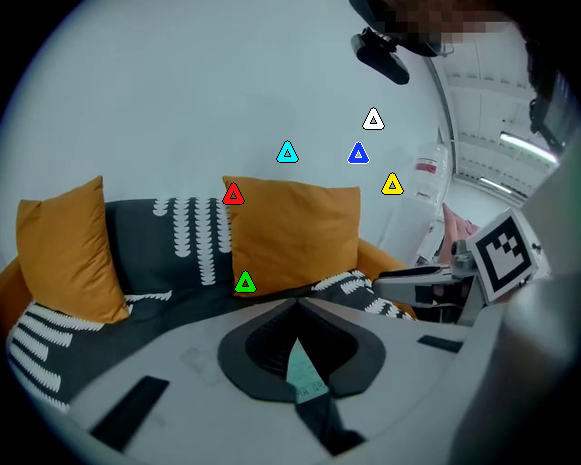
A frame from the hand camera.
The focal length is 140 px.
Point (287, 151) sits 45.6 centimeters from the camera.
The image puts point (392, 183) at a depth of 86.8 centimeters.
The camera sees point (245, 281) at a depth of 36.9 centimeters.
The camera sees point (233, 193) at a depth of 32.3 centimeters.
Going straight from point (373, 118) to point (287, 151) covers 58.0 centimeters.
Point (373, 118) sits 56.2 centimeters from the camera.
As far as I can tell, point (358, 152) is 61.5 centimeters from the camera.
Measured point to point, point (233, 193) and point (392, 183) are 108.2 centimeters apart.
